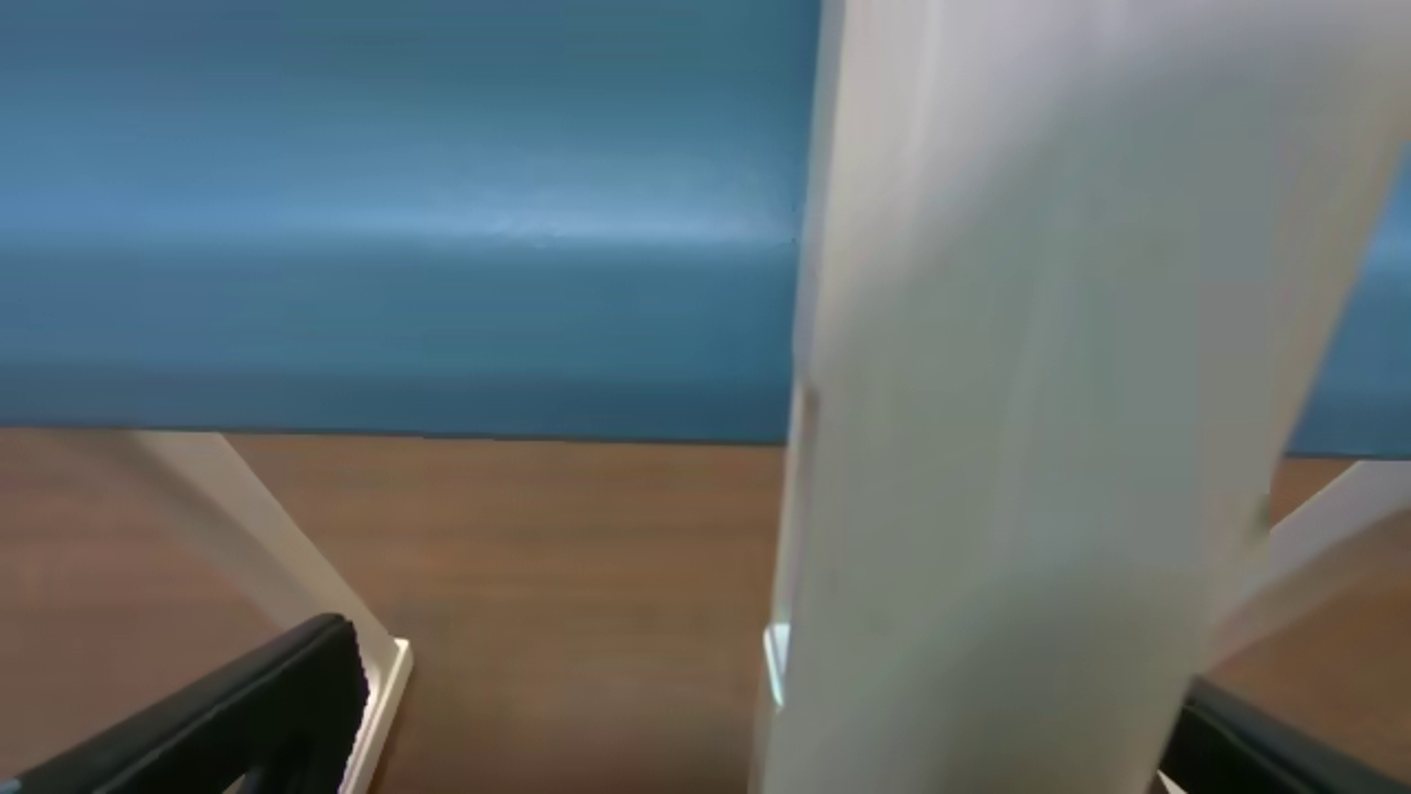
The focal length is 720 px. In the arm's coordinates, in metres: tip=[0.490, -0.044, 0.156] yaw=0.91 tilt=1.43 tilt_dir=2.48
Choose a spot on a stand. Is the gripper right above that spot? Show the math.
Stand: at (397, 221)
Spot straight below the gripper: (703, 658)
Error right in the image ≈ -0.032 m
Error up in the image ≈ 0.010 m
Image right, in the arm's axes = (cos(yaw), sin(yaw)) = (cos(0.91), sin(0.91)) = (0.614, 0.790)
Image up, in the arm's axes = (-sin(yaw), cos(yaw)) = (-0.790, 0.614)
Move = error right × image right + error up × image up = -0.032 × (0.614, 0.790) + 0.010 × (-0.790, 0.614) = (-0.028, -0.019) m
New position = tip + move = (0.490, -0.044) + (-0.028, -0.019) = (0.462, -0.063) m
Length of the move = √((-0.028)² + (-0.019)²) = 0.034 m
Lined up (within 0.02 m)? 0.034 ≥ 0.02, so no
